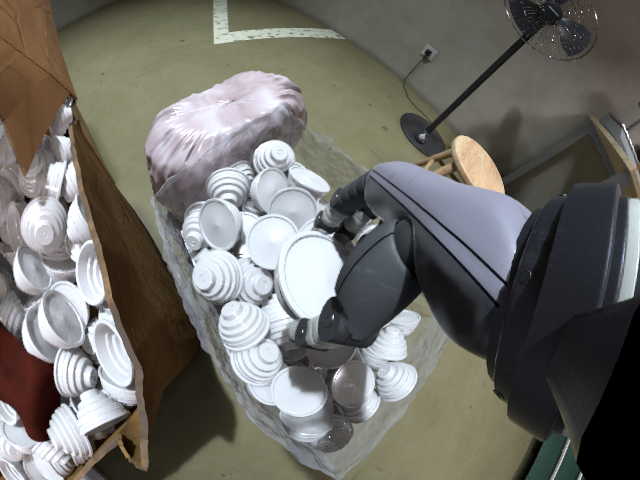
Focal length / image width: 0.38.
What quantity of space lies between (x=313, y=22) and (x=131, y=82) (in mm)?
1380

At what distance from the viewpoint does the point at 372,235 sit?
8.2cm

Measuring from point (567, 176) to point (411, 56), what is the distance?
1.289 meters

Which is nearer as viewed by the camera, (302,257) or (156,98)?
(302,257)

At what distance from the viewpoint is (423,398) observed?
2.382 feet

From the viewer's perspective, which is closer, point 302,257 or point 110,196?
point 302,257

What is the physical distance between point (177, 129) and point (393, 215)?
18.18 inches

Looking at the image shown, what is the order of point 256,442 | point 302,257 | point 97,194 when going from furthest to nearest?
1. point 256,442
2. point 97,194
3. point 302,257

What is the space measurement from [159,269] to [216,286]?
27.3cm

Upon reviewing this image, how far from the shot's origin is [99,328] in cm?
17.4

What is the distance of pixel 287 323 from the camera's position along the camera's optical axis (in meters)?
0.303

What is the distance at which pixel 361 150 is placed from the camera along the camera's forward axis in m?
0.980

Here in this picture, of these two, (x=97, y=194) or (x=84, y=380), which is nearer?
(x=84, y=380)

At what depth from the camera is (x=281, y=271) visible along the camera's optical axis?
146 millimetres

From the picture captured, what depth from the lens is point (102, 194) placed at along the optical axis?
0.823 feet

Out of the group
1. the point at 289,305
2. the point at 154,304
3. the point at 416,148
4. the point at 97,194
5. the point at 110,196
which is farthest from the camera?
the point at 416,148

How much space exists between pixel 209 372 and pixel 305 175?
56.8cm

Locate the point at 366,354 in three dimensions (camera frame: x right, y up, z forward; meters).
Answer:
(0.080, -0.196, 0.380)

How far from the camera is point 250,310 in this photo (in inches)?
11.28

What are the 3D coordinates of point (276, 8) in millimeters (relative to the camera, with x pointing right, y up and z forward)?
(-343, 1823, 1279)

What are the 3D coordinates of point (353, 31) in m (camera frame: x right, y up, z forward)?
(0.241, 1.498, 1.288)

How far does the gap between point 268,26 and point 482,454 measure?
2.832m

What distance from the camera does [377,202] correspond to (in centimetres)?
10.2
